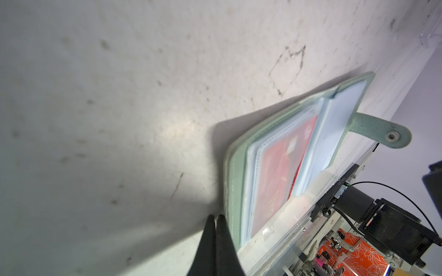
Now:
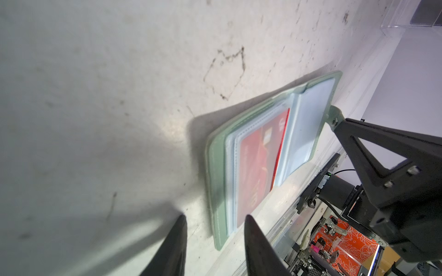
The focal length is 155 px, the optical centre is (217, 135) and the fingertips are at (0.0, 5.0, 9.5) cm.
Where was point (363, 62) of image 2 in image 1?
[397, 71]
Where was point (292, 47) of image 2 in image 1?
[343, 49]
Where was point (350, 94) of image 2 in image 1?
[379, 104]
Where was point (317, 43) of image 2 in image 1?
[364, 47]
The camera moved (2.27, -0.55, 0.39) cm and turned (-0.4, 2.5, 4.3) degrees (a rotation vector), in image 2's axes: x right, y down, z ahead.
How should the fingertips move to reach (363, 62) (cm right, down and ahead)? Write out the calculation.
In image 1: (397, 71)
Lens distortion: small
With the camera's turn undone = (397, 71) rotated by (0.4, -2.5, -4.3) degrees = (377, 60)
Parallax in x = 377 - 363 = 14 px
Pixels from centre = 377 - 217 = 160 px
Depth = (focal length * move right - pixels from centre * move ahead) / parallax = (155 * 2.27 - 160 * 0.39) / 14 = (351.85 - 62.4) / 14 = 289.45 / 14 = 20.7 cm
Right of the camera ~ 19.7 cm
Down from the camera ~ -9.2 cm
From the fingertips = (right, down, depth) - fingertips = (19.7, -9.2, 20.7) - (0.0, 5.0, 9.5) = (19.7, -14.2, 11.2) cm
Between the fingers? no
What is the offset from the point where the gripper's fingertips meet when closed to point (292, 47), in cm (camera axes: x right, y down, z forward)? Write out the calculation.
In image 1: (343, 49)
Lens distortion: small
With the camera's turn undone = (343, 49) rotated by (0.4, -2.5, -4.3) degrees = (326, 42)
Parallax in x = 326 - 292 = 34 px
Pixels from centre = 326 - 217 = 109 px
Depth = (focal length * move right - pixels from centre * move ahead) / parallax = (155 * 2.27 - 109 * 0.39) / 34 = (351.85 - 42.51) / 34 = 309.34 / 34 = 9.1 cm
Right of the camera ~ 4.5 cm
Down from the camera ~ -4.9 cm
From the fingertips = (right, down, depth) - fingertips = (4.5, -4.9, 9.1) - (0.0, 5.0, 9.5) = (4.5, -9.9, -0.4) cm
Between the fingers? no
